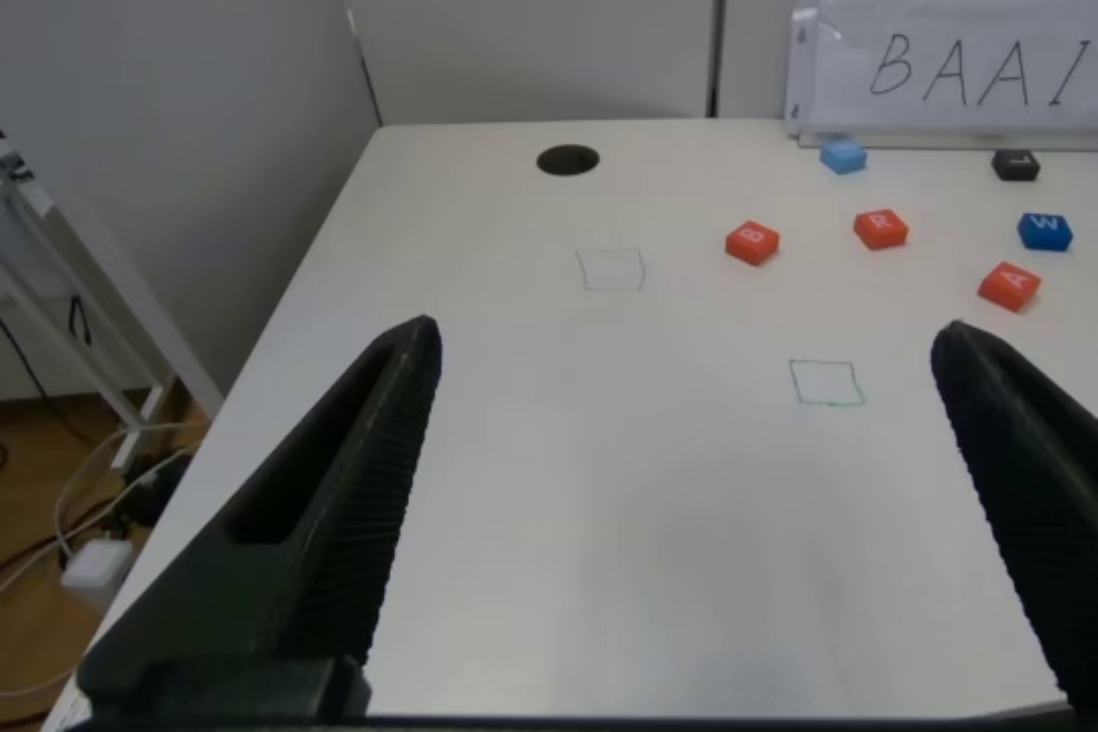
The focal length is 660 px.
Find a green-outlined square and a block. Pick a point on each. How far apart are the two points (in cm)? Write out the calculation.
Green-outlined square: at (826, 385), depth ~ 41.5 cm
Block: at (1011, 285), depth ~ 45.7 cm
Offset in the image plane ~ 15.8 cm
Depth offset = 45.7 - 41.5 = 4.2 cm
Total distance = sqrt(offset in the image plane**2 + depth offset**2) = sqrt(15.8**2 + 4.2**2) = 16.3 cm
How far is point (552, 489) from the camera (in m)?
0.363
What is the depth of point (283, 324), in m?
0.464
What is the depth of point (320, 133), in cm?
67.0
